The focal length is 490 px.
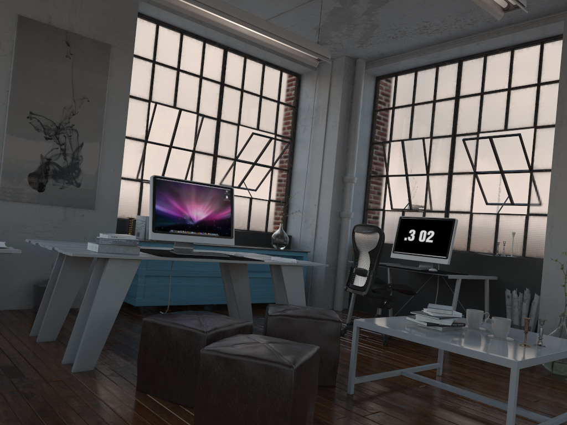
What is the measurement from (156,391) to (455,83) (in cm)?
493

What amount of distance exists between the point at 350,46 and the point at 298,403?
195 inches

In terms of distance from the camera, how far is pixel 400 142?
616 cm

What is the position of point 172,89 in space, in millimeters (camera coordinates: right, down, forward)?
(-1287, -1580, 5689)

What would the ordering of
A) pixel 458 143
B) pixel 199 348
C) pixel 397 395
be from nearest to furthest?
pixel 199 348 < pixel 397 395 < pixel 458 143

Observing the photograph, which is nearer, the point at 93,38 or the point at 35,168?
the point at 35,168

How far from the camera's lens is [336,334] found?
9.91 ft

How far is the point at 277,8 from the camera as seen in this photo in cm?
514

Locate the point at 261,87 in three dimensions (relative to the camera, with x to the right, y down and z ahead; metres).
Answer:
(-0.30, -1.84, 6.51)

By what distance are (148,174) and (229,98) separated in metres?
1.44

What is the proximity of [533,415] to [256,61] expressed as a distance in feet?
17.2

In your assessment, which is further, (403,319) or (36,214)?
(36,214)

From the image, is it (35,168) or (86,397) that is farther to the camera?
(35,168)

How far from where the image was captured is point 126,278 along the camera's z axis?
10.00 ft

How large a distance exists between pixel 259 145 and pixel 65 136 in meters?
2.42

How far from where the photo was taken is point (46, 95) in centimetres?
451

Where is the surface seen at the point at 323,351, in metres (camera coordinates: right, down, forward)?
(0.24, 0.77, 3.01)

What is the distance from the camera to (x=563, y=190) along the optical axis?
14.8 feet

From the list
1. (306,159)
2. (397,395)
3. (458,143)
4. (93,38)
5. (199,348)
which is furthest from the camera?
(306,159)

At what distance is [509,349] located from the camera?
2.46m

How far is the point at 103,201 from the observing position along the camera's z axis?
4.92m

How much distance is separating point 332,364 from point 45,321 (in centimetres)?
204

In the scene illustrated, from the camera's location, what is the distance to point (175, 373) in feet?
8.23
